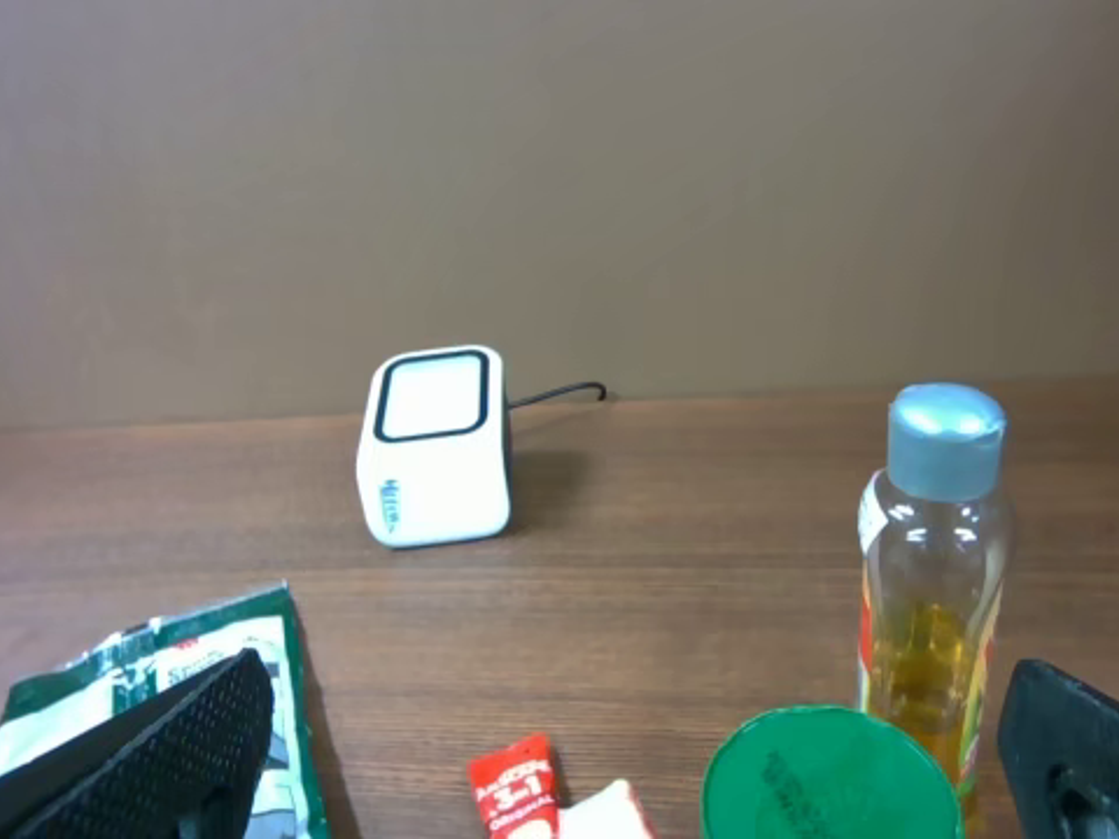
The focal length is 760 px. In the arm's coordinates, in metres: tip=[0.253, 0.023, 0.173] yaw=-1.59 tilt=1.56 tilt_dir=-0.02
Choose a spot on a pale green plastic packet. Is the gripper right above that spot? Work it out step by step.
Pale green plastic packet: at (148, 656)
Spot straight below the gripper: below the picture
Gap right in the picture ≈ -0.272 m
Gap up in the picture ≈ 0.224 m
Picture right, in the arm's axes = (cos(yaw), sin(yaw)) = (cos(-1.59), sin(-1.59)) = (-0.019, -1.000)
Picture up, in the arm's axes = (-sin(yaw), cos(yaw)) = (1.000, -0.019)
Move = gap right × picture right + gap up × picture up = -0.272 × (-0.019, -1.000) + 0.224 × (1.000, -0.019) = (0.229, 0.268) m
Goal = tip + move = (0.253, 0.023) + (0.229, 0.268) = (0.482, 0.291) m
Distance to move = √(0.229² + 0.268²) = 0.353 m
Lined up (within 0.02 m)? 0.353 ≥ 0.02, so no
